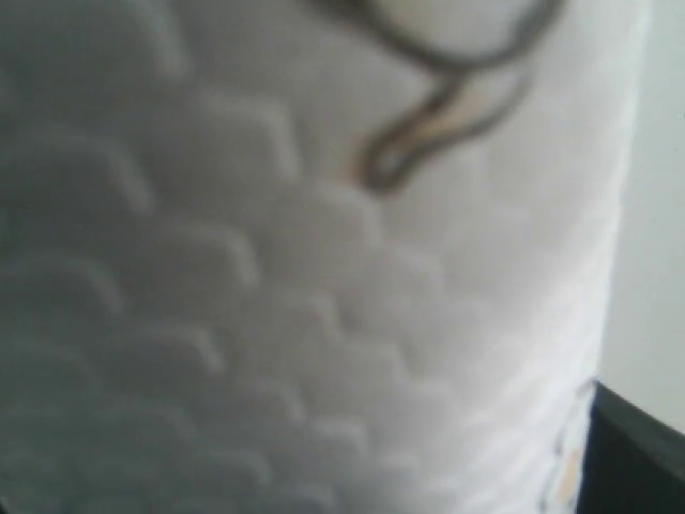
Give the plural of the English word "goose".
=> Geese
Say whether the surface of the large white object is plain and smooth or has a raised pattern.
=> It has a raised pattern
I want to know how far the surface at (350, 412) is from the camera.
=> 58 millimetres
Measure the straight-line distance from the surface at (350, 412) to the embossed paper at (300, 277).
=> 17 millimetres
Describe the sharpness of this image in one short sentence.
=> The image is blurry, with soft edges throughout.
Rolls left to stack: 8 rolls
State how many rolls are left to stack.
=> 8 rolls
Depth reading at the surface at (322, 200)?
=> 49 millimetres
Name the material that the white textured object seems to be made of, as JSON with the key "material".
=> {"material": "paper"}
How far off is the embossed paper at (300, 277) from whoever took this picture?
=> 51 millimetres
